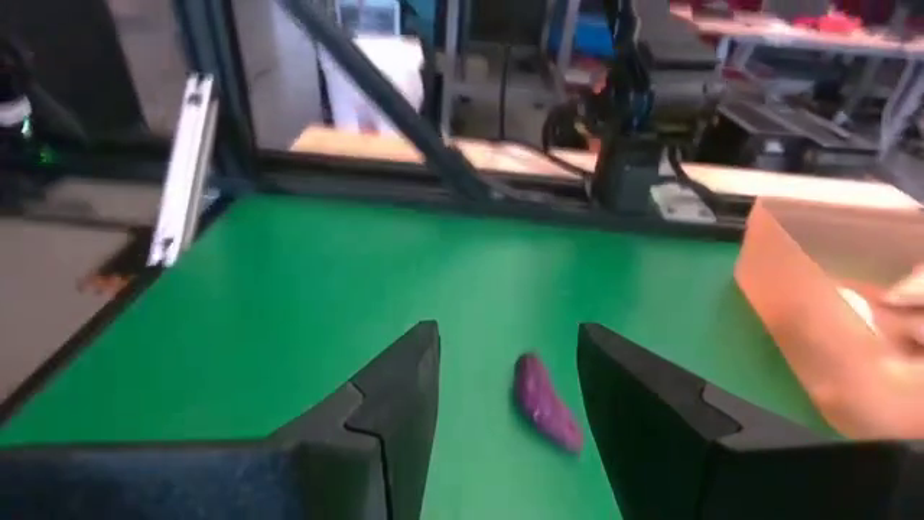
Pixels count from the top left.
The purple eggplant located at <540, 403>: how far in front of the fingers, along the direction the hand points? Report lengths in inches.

Looks like 4.5 in.

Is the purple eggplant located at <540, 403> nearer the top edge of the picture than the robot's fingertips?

No.

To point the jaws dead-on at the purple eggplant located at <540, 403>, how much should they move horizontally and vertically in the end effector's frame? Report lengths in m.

Move the gripper 0.030 m right and 0.105 m down.

